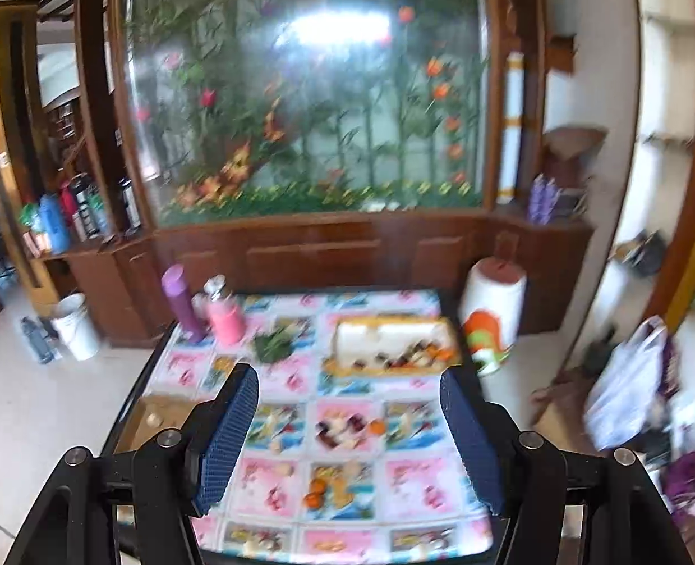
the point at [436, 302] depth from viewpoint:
98.3cm
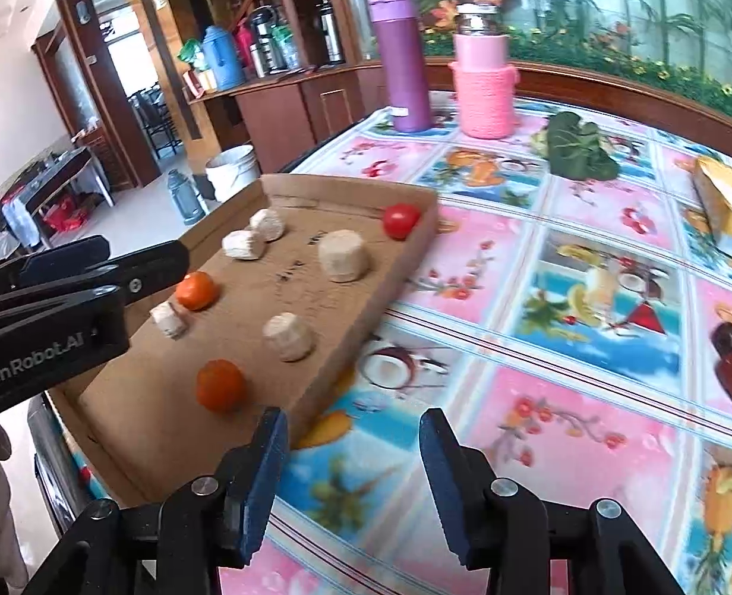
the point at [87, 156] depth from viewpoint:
264.6cm
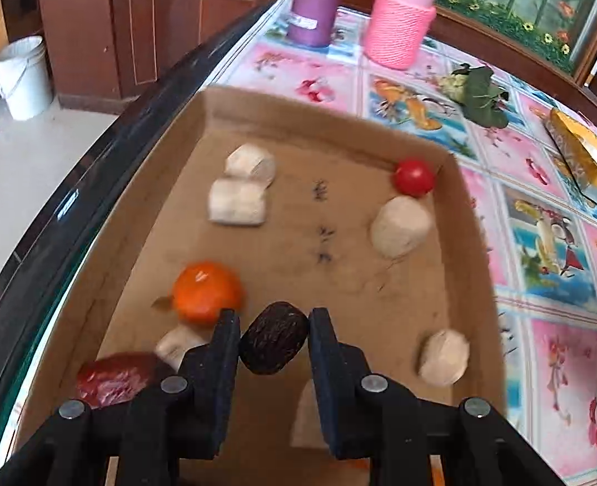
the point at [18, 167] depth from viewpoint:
109.2cm
